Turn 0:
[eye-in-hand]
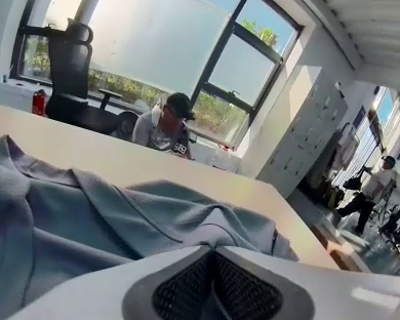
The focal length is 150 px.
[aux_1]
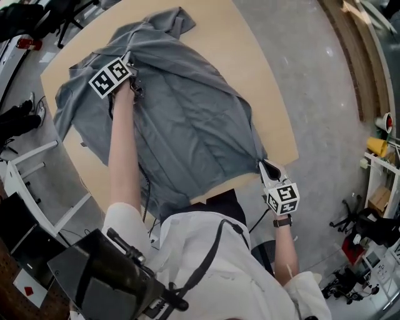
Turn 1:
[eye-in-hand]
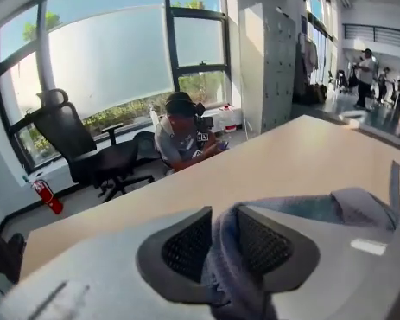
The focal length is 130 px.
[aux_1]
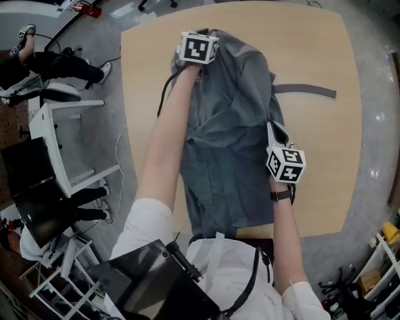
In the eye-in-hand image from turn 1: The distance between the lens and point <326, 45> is 215 centimeters.
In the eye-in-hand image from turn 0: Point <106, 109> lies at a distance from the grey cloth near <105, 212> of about 179 centimeters.
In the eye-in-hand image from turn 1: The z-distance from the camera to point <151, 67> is 140 centimeters.
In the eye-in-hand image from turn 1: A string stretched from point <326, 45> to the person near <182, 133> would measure 589 centimeters.
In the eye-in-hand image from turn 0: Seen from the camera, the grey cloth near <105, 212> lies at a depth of 15 centimeters.
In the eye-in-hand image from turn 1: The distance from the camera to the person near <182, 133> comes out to 99 centimeters.
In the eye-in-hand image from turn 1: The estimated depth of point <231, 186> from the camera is 23 centimeters.
